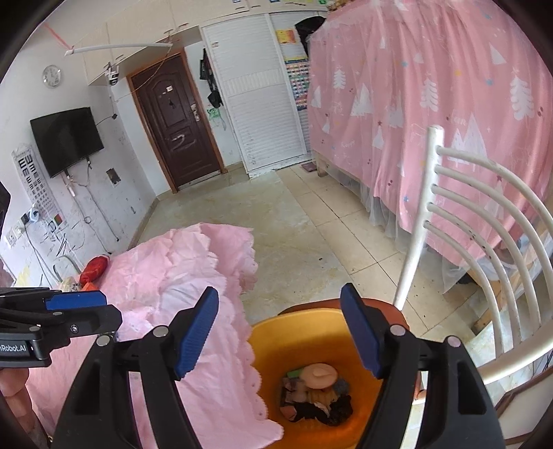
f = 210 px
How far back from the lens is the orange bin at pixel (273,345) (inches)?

12.8 in

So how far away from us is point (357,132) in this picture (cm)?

121.7 cm

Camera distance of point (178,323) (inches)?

3.1 in

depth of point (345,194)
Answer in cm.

172.5 cm

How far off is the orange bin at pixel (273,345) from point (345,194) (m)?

1.612 m

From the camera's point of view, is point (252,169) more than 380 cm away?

no

